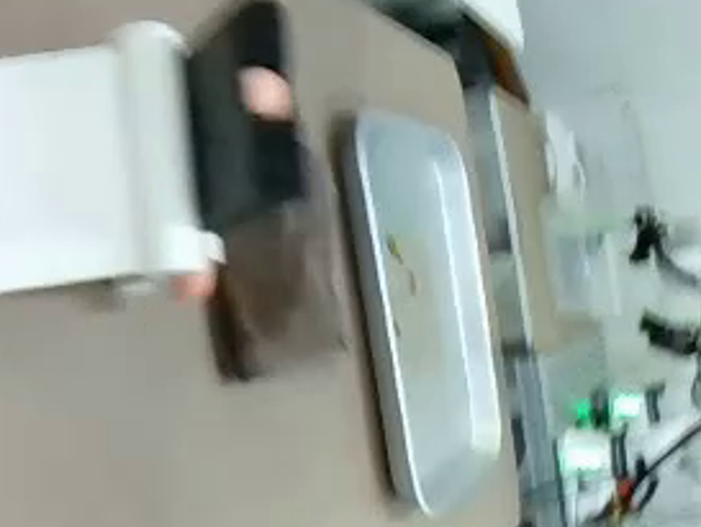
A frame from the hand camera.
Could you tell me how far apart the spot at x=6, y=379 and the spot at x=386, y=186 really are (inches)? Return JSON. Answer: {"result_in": 20.5}
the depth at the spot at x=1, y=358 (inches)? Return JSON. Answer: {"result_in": 15.6}
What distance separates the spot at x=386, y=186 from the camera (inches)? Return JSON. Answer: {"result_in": 34.2}
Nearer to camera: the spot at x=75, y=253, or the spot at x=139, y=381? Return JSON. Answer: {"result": "spot at x=75, y=253"}
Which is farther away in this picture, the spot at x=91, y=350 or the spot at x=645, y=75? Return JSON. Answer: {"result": "spot at x=645, y=75"}
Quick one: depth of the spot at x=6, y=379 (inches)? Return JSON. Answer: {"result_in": 15.7}
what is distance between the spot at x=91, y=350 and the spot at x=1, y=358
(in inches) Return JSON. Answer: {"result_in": 2.5}
